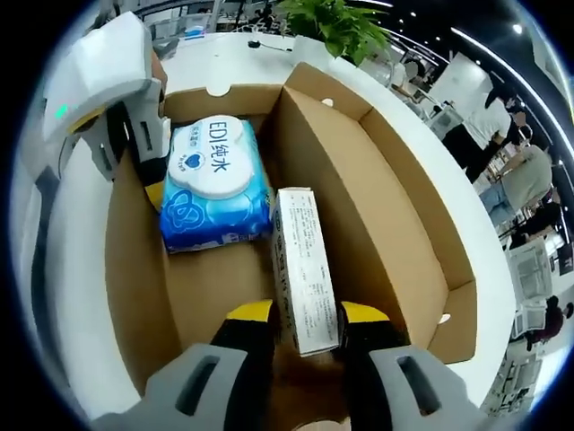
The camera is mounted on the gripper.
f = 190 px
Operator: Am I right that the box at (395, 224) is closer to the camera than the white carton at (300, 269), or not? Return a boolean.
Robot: false
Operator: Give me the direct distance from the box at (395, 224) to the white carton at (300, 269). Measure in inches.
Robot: 3.4 in
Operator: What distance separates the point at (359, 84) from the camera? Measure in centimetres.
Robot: 59.5 cm
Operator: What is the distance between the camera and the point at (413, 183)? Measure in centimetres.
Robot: 21.5 cm
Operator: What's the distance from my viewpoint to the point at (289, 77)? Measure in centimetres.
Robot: 17.7 cm
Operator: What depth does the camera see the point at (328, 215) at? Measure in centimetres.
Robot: 14.3 cm
